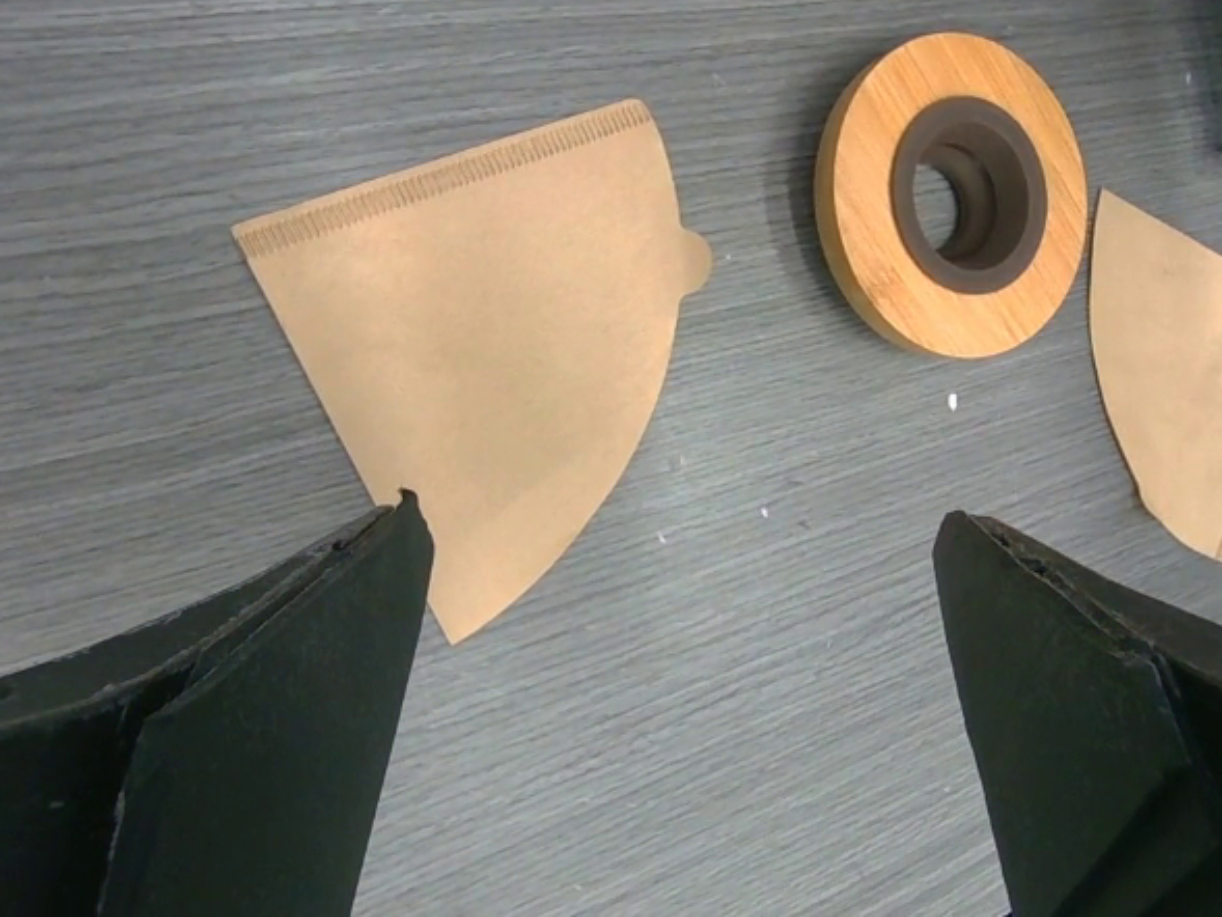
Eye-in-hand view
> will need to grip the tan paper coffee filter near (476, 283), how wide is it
Maybe 11.2 cm.
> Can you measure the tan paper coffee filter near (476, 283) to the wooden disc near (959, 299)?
It comes to 14.5 cm.
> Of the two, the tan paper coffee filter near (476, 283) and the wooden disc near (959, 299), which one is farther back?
The wooden disc is the more distant one.
